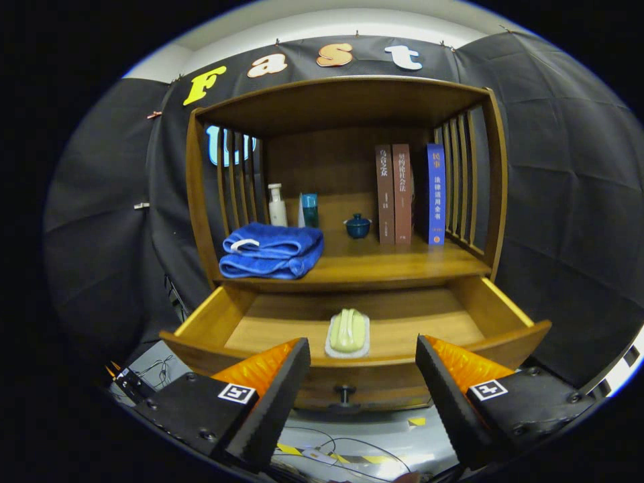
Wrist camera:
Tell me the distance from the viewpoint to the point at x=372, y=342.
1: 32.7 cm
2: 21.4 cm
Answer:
1
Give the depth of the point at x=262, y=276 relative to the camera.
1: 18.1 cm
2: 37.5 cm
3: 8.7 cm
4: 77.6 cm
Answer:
2
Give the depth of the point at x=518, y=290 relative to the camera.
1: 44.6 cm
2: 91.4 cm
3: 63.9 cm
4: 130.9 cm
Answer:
3
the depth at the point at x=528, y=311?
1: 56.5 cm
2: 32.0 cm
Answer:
1
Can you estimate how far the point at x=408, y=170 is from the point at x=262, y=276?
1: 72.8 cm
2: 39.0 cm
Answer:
2
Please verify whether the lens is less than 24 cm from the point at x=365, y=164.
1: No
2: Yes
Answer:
1
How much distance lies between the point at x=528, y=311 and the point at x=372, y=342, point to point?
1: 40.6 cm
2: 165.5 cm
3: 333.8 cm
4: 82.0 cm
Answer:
4
